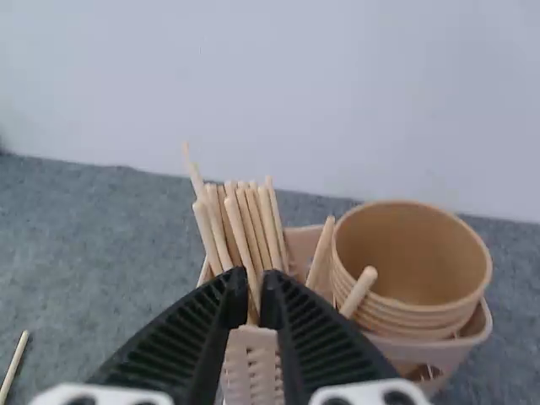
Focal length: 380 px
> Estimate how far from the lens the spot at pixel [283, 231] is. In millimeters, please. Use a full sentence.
The spot at pixel [283, 231] is at a depth of 234 millimeters.
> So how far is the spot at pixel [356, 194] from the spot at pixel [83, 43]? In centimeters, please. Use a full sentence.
Taking depth into account, the spot at pixel [356, 194] and the spot at pixel [83, 43] are 37.4 centimeters apart.
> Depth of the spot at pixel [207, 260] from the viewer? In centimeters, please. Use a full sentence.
The spot at pixel [207, 260] lies at roughly 20.6 centimeters from the camera.
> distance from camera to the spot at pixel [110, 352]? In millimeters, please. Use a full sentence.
The estimated depth of the spot at pixel [110, 352] from the camera is 336 millimeters.
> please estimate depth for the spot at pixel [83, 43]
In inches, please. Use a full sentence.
The z-distance from the camera to the spot at pixel [83, 43] is 17.4 inches.
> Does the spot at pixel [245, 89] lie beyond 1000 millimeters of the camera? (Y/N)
N
